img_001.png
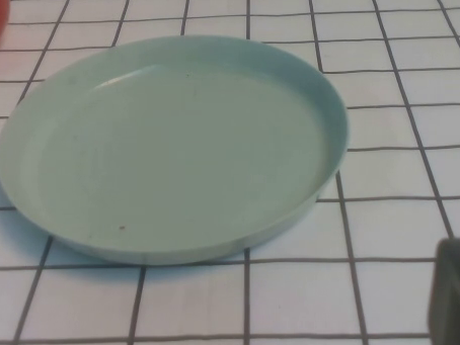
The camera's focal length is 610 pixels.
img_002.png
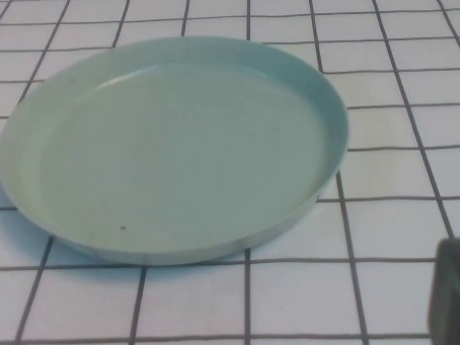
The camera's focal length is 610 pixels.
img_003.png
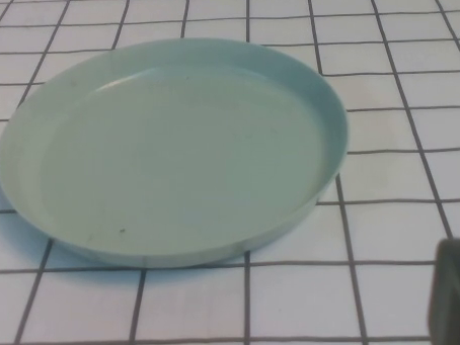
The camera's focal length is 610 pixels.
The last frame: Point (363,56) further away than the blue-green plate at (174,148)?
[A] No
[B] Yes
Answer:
B
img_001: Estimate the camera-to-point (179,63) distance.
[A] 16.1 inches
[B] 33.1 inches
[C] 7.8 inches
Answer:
A
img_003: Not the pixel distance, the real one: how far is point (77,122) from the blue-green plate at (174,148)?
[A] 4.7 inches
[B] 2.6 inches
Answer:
B
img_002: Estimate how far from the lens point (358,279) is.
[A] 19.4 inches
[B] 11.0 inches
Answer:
B
